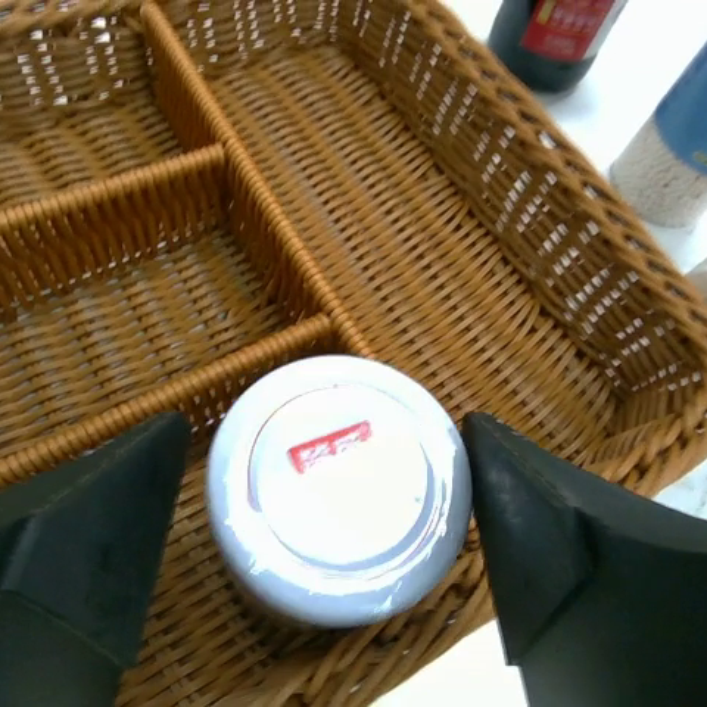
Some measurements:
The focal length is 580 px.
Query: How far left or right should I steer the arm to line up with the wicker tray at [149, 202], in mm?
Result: left 70 mm
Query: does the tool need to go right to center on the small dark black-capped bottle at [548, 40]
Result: yes
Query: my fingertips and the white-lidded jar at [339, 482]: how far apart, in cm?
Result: about 2.3 cm
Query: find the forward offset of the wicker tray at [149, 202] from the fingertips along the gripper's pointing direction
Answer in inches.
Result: about 4.2 in
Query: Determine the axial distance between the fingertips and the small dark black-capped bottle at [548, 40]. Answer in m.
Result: about 0.252 m
